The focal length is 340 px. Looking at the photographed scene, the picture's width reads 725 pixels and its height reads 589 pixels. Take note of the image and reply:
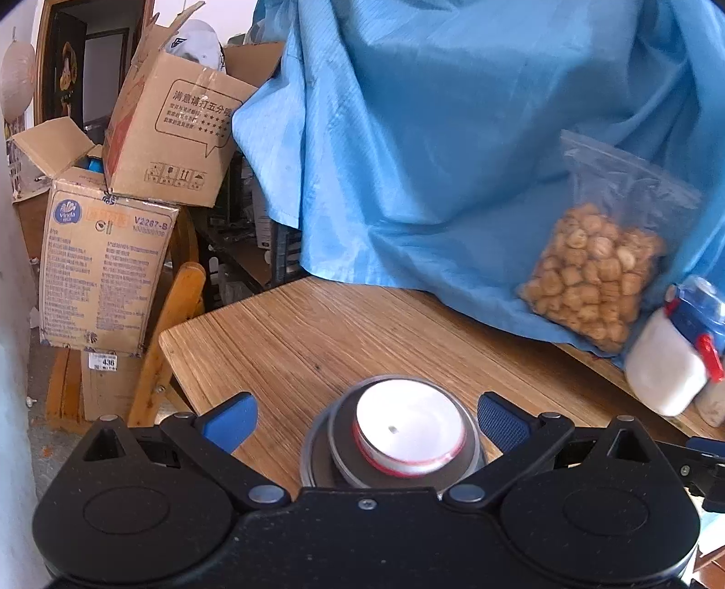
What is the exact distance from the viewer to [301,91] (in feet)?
1.275

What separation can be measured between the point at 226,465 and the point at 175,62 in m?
0.446

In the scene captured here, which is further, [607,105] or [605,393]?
[605,393]

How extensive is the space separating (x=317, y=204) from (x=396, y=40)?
25.4 centimetres

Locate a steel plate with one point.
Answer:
(311, 447)

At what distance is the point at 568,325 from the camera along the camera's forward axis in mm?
378

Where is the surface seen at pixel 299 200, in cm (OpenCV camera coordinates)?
(-8.9, -13.3, 46.4)

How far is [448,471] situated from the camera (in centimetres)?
23.1

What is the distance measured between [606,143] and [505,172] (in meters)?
0.152

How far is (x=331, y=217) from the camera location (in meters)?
0.497

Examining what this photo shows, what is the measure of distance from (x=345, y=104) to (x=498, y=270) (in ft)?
1.071

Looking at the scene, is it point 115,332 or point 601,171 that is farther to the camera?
point 115,332

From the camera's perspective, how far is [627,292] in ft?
1.029

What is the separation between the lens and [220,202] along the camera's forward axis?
2.407 feet

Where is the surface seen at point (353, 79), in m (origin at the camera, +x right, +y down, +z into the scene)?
(-0.013, -0.296, 0.403)

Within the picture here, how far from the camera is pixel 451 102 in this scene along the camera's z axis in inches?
14.70

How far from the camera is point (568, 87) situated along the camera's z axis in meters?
0.286

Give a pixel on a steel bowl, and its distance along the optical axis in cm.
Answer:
(339, 450), 23.7 cm

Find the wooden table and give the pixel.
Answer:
(294, 336)

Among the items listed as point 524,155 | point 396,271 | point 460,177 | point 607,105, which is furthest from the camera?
point 396,271
